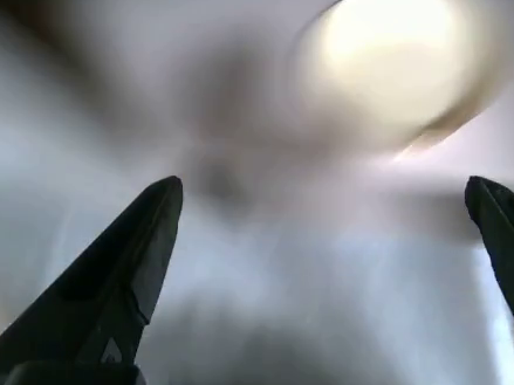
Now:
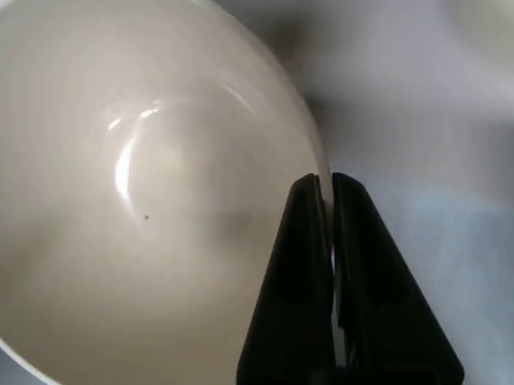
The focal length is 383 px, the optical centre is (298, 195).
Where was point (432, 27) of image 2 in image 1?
[295, 120]
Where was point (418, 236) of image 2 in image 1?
[340, 284]
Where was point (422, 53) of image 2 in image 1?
[289, 142]
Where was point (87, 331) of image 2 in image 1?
out of view
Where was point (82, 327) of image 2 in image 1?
out of view
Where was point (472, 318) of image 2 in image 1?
[398, 354]
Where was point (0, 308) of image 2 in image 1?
out of view
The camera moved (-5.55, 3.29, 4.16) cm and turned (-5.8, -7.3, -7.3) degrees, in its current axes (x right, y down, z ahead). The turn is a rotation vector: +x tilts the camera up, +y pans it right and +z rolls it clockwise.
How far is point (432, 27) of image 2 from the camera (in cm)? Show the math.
Match in image 1: (295, 120)
Lens distortion: small
Corrected for the turn = (295, 120) rotated by (5.8, 7.3, 7.3) degrees = (357, 81)
Shift in x = 357 − 432 = -75 px
Pixels from centre = 357 − 298 = 59 px
Depth = (focal length × move right − pixels from centre × move ahead) ÷ shift = (383 × (-5.55) − 59 × 4.16) ÷ (-75) = (-2125.65 − 245.44) ÷ (-75) = -2371.09 ÷ (-75) = 31.6 cm
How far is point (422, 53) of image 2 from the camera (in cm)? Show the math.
Match in image 1: (289, 142)
Lens distortion: small
Corrected for the turn = (289, 142) rotated by (5.8, 7.3, 7.3) degrees = (348, 104)
Shift in x = 348 − 422 = -74 px
Pixels from centre = 348 − 298 = 50 px
Depth = (focal length × move right − pixels from centre × move ahead) ÷ shift = (383 × (-5.55) − 50 × 4.16) ÷ (-74) = (-2125.65 − 208) ÷ (-74) = -2333.65 ÷ (-74) = 31.5 cm
